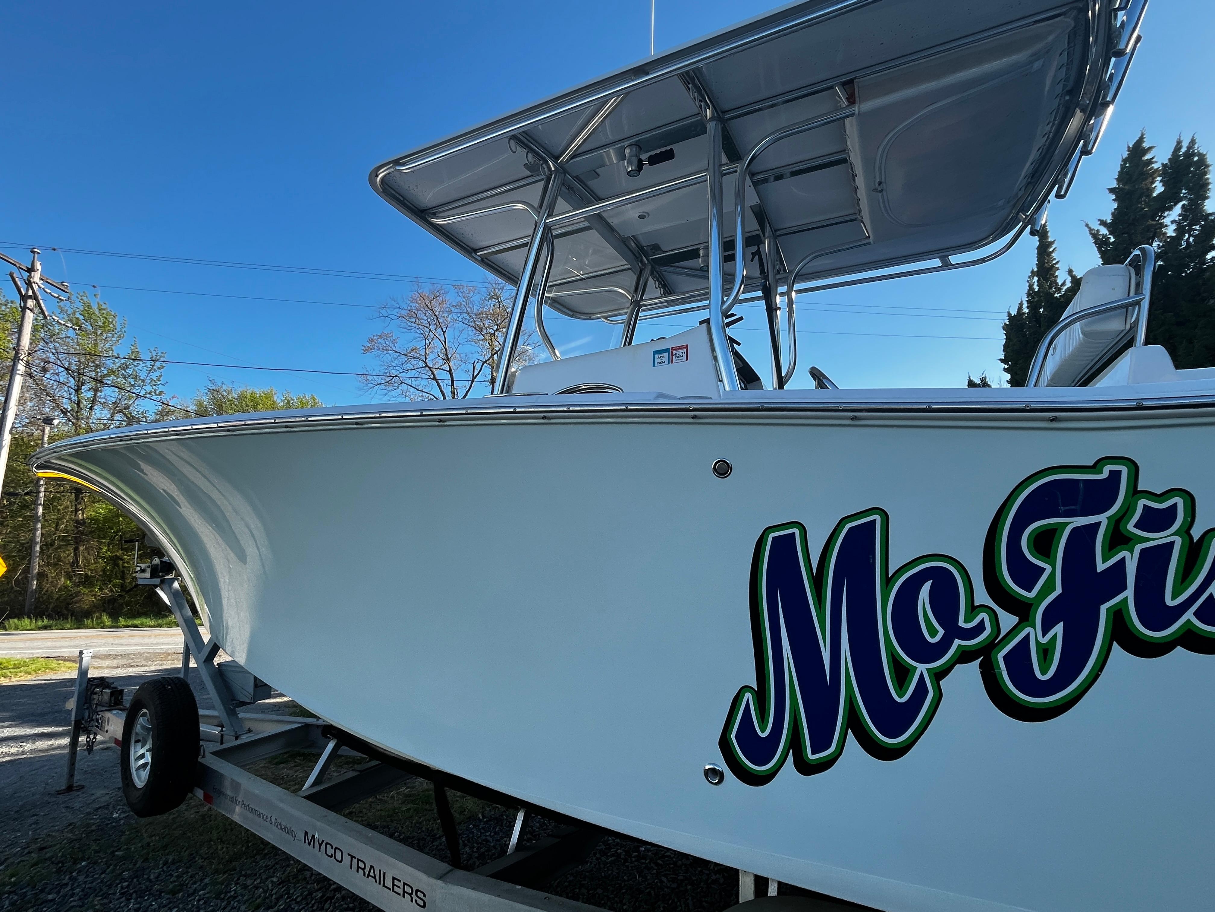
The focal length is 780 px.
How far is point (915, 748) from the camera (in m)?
2.30
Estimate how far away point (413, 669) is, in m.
3.06
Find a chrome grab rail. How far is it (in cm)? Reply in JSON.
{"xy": [1111, 307], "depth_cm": 324.8}
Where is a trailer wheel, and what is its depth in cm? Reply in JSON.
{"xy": [159, 745], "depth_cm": 410.9}
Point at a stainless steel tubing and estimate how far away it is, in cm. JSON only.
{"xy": [717, 264], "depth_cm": 322.7}
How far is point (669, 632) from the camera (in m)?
2.57
